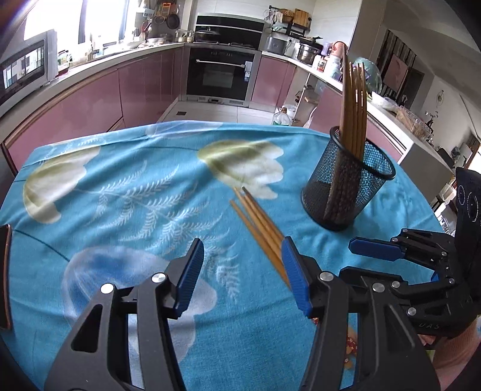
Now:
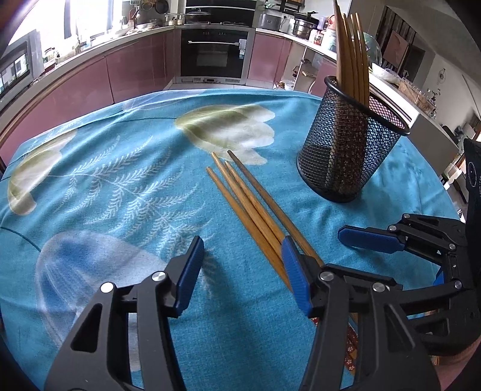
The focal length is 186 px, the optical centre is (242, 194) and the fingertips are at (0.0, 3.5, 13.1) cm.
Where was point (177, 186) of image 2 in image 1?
[205, 214]
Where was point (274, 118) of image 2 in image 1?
[283, 154]
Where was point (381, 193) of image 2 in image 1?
[371, 222]
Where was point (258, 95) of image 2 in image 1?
[268, 132]
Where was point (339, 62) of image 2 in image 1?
[343, 113]
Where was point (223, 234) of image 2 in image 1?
[245, 254]
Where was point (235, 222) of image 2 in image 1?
[254, 245]
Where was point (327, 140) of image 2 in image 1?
[327, 179]
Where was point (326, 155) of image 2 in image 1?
[326, 191]
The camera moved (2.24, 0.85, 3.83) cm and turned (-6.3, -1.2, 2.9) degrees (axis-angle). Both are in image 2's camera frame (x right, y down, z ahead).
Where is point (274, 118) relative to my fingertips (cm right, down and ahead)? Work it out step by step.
Match in image 1: (283, 154)
Lens distortion: too large to triangulate
Estimated depth ≈ 24.1 cm
Right of the camera ≈ 4.6 cm
Down from the camera ≈ -10.7 cm
From the fingertips = (right, down, depth) − fingertips = (4.6, -10.7, 24.1) − (0.0, 3.5, 13.1) = (4.6, -14.2, 11.0) cm
Is that point where the fingertips would close? no
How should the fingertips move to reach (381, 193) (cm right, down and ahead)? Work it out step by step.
Match in image 1: (371, 222)
Lens distortion: too large to triangulate
Estimated depth ≈ 18.8 cm
Right of the camera ≈ 18.0 cm
Down from the camera ≈ -0.2 cm
From the fingertips = (right, down, depth) − fingertips = (18.0, -0.2, 18.8) − (0.0, 3.5, 13.1) = (18.0, -3.7, 5.7) cm
Is that point where the fingertips would close? no
